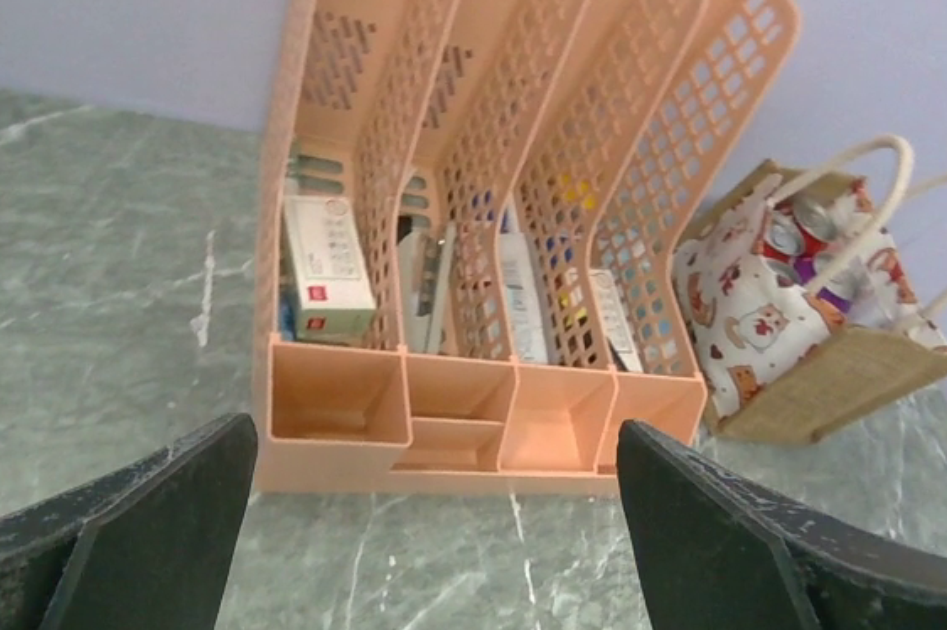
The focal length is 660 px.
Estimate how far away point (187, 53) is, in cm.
51.4
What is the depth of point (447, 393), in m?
0.466
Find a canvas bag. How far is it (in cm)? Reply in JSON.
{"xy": [792, 374], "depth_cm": 53.6}
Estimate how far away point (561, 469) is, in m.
0.498
